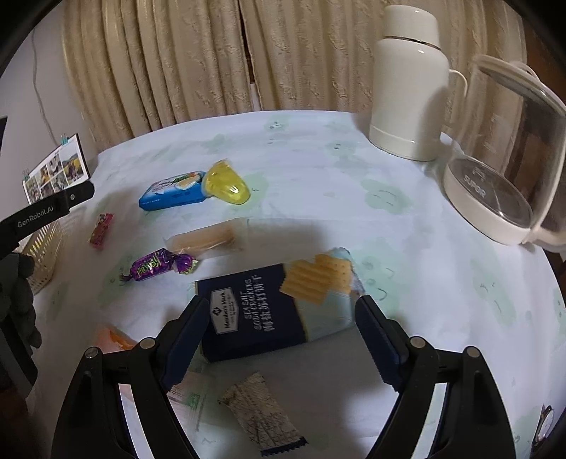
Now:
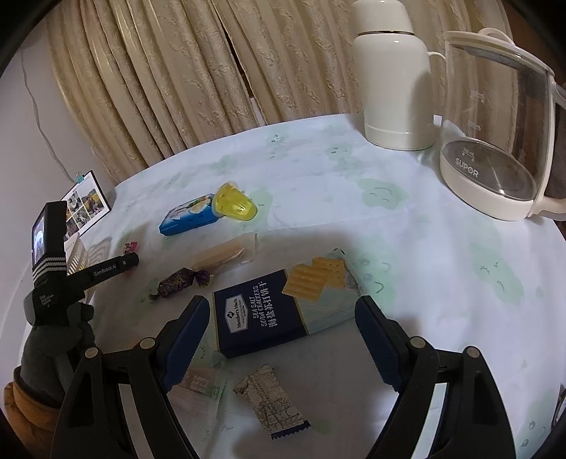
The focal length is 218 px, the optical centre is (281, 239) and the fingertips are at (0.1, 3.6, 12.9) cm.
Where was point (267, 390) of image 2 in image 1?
[259, 403]
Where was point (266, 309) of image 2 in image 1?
[261, 309]
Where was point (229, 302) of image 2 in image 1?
[215, 296]
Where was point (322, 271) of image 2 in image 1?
[327, 271]
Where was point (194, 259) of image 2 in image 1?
[176, 240]
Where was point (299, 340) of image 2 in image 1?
[296, 347]
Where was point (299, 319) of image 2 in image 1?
[299, 324]
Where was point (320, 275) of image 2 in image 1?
[324, 275]
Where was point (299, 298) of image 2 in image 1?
[300, 300]
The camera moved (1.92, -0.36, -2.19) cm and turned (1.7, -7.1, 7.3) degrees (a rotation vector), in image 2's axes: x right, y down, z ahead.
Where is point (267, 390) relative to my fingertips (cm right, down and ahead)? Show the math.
Match in image 1: (259, 403)
Lens distortion: too large to triangulate
Depth: about 10.7 cm
Right of the camera: about -0.9 cm
Down from the camera: about 9.0 cm
Offset = (right, down, depth) - fingertips = (-0.9, 9.0, 10.7) - (0.1, 3.6, 12.9) = (-1.0, 5.4, -2.2) cm
Would closing now pinch that exact spot? no
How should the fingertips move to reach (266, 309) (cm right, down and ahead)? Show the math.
Match in image 1: (261, 309)
Lens distortion: small
Without the rotation = (261, 309) rotated by (-1.7, 7.1, -7.3) degrees = (297, 316)
Disparity in x = 297 - 266 = 31 px
Pixels from centre = 297 - 281 = 16 px
Depth = (focal length * move right - pixels from centre * move ahead) / disparity = (218 * 1.92 - 16 * (-2.19)) / 31 = (418.56 - (-35.04)) / 31 = 453.6 / 31 = 14.6 cm
Right of the camera: about -1.0 cm
Down from the camera: about 4.9 cm
Offset = (right, down, depth) - fingertips = (-1.0, 4.9, 14.6) - (0.1, 3.6, 12.9) = (-1.1, 1.3, 1.7) cm
Would closing now pinch that exact spot? maybe
